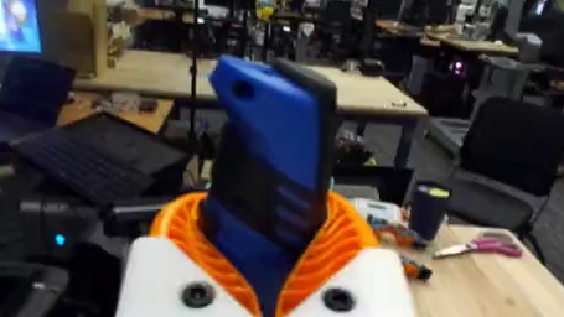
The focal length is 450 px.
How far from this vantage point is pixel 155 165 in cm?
104.7

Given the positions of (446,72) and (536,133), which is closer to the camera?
(536,133)

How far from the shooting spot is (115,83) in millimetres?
1980

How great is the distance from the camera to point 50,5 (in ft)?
5.931

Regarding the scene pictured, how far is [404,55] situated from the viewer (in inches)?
175.81

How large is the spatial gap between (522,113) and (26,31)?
1.965 meters

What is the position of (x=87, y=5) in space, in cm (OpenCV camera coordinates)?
(-82.4, -64.7, 190.9)

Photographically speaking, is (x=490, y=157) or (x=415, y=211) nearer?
(x=415, y=211)

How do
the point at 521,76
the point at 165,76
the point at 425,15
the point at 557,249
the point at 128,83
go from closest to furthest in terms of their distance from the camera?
the point at 128,83 < the point at 165,76 < the point at 557,249 < the point at 521,76 < the point at 425,15

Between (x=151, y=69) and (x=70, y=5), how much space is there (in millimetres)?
488

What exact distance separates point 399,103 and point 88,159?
5.163 feet

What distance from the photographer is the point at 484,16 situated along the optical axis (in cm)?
423.1

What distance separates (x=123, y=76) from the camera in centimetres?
210.6

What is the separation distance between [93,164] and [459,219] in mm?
1405

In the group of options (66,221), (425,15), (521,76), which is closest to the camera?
(66,221)

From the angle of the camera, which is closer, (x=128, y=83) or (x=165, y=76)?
(x=128, y=83)

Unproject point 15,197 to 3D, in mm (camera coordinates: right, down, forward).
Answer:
(-1360, 199, 2243)

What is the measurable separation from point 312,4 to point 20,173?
10.841 ft

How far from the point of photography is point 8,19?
1.650m

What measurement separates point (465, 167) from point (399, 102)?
1.470ft

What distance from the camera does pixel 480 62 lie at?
12.492ft

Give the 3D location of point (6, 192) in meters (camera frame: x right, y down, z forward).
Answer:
(-1.421, 0.176, 2.269)

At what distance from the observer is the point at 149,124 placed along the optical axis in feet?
5.525
